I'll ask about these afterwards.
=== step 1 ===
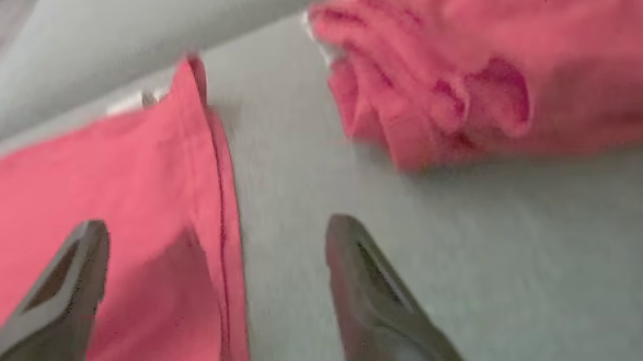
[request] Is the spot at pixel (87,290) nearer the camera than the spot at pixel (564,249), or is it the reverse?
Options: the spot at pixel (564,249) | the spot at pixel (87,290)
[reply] the spot at pixel (87,290)
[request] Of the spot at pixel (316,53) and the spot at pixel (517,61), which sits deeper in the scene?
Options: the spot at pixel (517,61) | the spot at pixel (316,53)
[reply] the spot at pixel (316,53)
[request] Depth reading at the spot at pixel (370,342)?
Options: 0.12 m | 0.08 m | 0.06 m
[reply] 0.08 m
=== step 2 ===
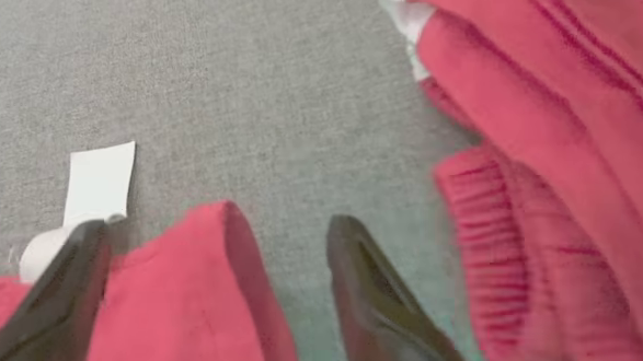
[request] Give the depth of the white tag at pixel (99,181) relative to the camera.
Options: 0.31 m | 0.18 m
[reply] 0.18 m
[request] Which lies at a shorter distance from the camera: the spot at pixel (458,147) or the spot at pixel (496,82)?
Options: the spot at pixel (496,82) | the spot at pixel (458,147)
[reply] the spot at pixel (496,82)
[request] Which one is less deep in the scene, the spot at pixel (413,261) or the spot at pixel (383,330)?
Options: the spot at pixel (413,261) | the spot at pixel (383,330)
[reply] the spot at pixel (383,330)
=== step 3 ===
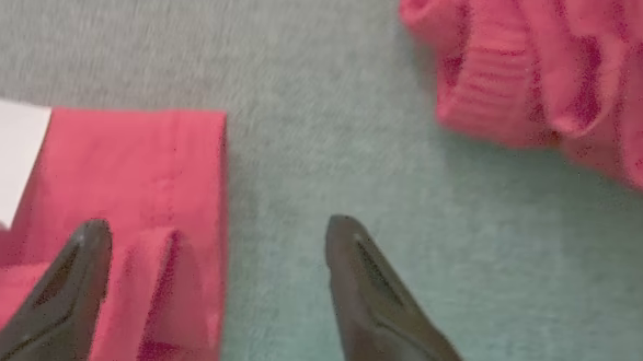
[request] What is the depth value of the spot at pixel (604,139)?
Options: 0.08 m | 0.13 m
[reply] 0.13 m
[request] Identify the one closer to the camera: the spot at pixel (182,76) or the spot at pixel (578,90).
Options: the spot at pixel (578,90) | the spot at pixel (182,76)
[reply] the spot at pixel (578,90)
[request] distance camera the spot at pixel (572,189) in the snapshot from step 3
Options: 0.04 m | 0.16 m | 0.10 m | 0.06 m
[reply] 0.16 m
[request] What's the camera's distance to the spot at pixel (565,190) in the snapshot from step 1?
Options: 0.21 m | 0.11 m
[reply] 0.21 m
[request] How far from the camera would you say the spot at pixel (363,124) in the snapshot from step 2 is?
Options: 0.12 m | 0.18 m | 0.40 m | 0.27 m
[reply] 0.18 m
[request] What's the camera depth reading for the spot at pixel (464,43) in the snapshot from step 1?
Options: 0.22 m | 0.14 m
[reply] 0.22 m
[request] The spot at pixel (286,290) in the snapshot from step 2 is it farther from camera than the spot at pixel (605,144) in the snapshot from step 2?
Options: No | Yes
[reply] Yes
